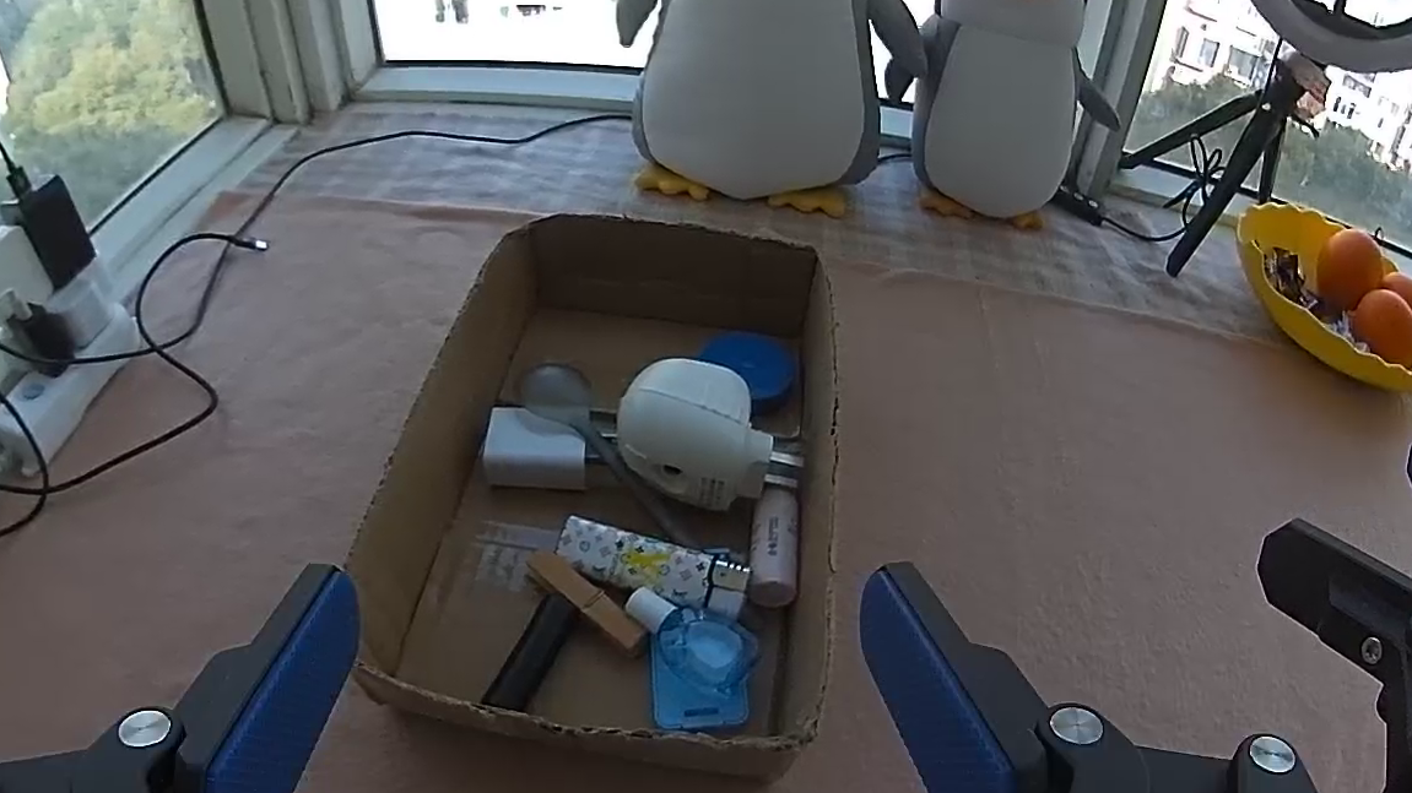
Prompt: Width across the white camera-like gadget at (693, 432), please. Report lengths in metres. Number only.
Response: 0.07

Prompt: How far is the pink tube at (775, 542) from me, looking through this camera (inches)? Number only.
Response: 12

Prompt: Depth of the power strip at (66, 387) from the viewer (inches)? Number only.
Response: 15

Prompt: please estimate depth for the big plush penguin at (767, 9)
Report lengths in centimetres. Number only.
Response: 44

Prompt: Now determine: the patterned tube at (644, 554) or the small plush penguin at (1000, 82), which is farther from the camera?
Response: small plush penguin

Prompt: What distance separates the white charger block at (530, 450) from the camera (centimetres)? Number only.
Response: 34

